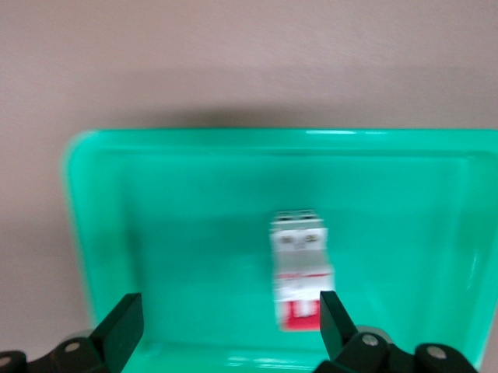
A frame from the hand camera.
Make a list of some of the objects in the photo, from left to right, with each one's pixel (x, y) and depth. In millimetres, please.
1. green plastic tray: [180, 219], 258 mm
2. white circuit breaker: [303, 269], 194 mm

